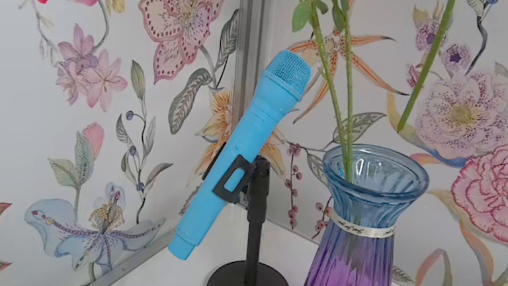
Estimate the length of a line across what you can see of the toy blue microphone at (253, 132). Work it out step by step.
Real span ≈ 22.8 cm
Edges: (179, 257), (299, 57)
Span in the image = √((299 − 179)² + (257 − 57)²) = 233 px
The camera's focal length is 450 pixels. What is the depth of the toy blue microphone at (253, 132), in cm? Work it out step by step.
Depth = focal length × real span / span in the image = 450 × 22.8 / 233 = 44.0 cm
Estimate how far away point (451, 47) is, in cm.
55.9
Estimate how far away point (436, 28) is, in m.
0.56
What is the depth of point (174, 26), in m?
0.58
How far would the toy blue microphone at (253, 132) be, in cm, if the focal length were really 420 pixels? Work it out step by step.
Depth = focal length × real span / span in the image = 420 × 22.8 / 233 = 41.1 cm
